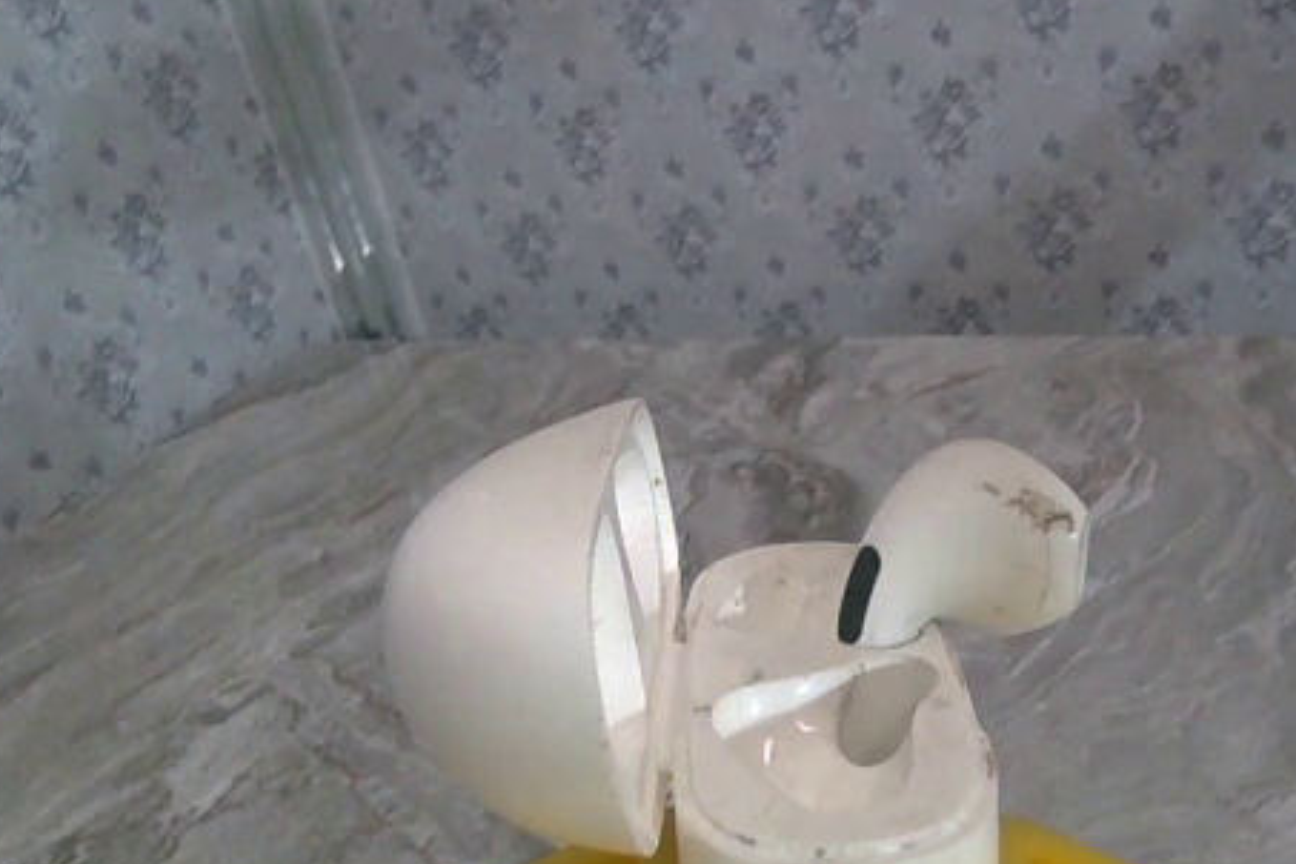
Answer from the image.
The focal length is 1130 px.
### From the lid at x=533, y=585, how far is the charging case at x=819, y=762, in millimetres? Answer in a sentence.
The real-world distance between the lid at x=533, y=585 and the charging case at x=819, y=762 is approximately 20 millimetres.

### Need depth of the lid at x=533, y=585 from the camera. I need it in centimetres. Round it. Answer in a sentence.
The distance between the lens and the lid at x=533, y=585 is 6 centimetres.

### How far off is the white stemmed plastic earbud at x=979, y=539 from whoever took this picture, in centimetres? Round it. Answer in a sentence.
The white stemmed plastic earbud at x=979, y=539 has a depth from the camera of 7 centimetres.

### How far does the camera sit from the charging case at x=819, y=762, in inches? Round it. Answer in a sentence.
The distance from the camera to the charging case at x=819, y=762 is 3 inches.

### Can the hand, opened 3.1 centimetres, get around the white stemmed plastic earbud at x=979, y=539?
Yes

